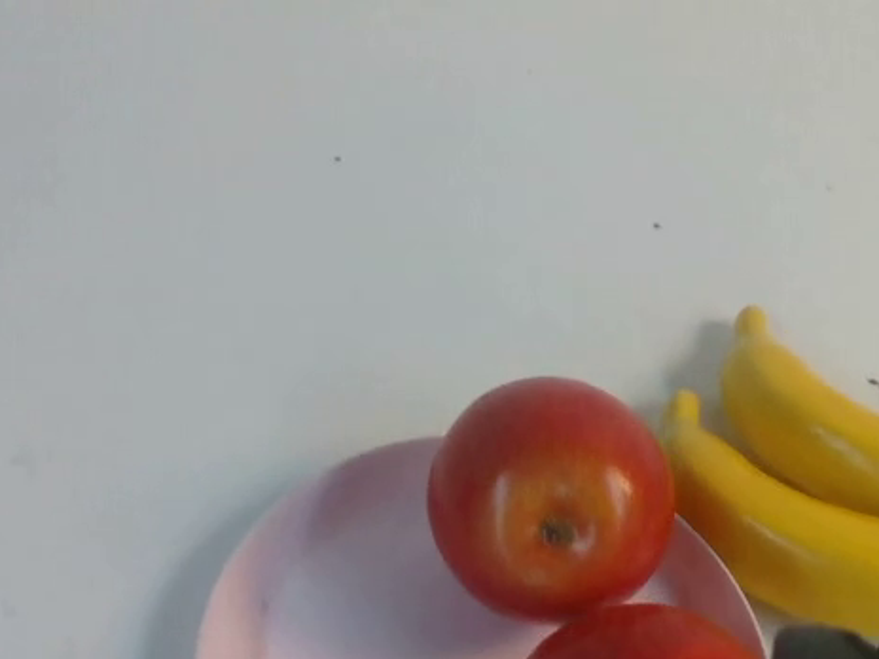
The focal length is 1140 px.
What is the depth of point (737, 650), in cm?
30.9
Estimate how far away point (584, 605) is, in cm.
34.5
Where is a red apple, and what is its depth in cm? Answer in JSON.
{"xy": [552, 510], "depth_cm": 33.8}
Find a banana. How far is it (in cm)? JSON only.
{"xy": [876, 464], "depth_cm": 41.9}
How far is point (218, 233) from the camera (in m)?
0.513
